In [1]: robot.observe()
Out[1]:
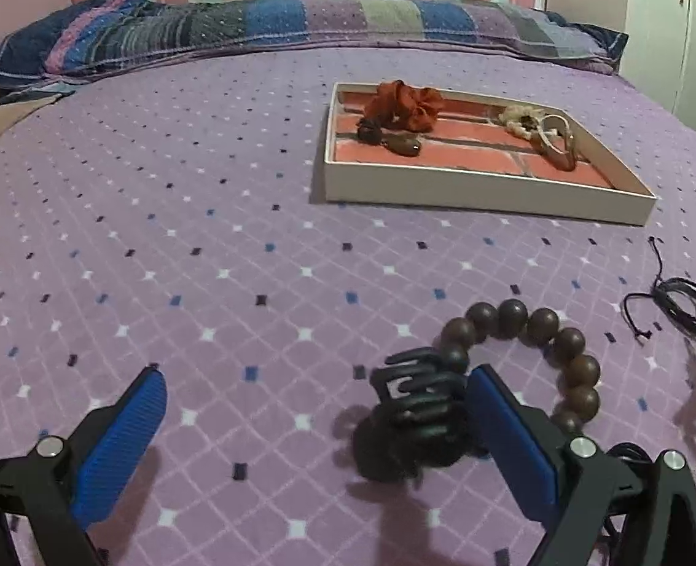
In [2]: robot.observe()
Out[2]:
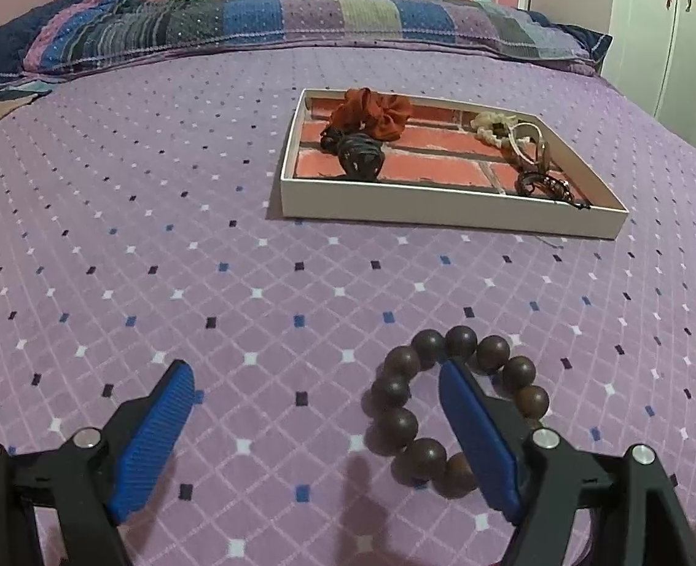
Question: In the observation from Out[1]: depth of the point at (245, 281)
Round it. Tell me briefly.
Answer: Approximately 23 centimetres.

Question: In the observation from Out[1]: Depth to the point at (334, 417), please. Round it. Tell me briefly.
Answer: About 16 centimetres from the camera.

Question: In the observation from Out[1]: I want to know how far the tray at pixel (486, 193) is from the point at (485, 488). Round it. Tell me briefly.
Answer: It's about 22 centimetres.

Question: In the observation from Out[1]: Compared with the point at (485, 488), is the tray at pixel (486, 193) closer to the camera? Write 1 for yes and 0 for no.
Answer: 0

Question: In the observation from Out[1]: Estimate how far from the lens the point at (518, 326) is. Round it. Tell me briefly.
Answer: I'd estimate 19 centimetres.

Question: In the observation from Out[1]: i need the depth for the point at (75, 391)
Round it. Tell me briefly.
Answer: Roughly 16 centimetres.

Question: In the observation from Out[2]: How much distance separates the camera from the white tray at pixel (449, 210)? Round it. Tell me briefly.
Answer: I'd say 29 centimetres.

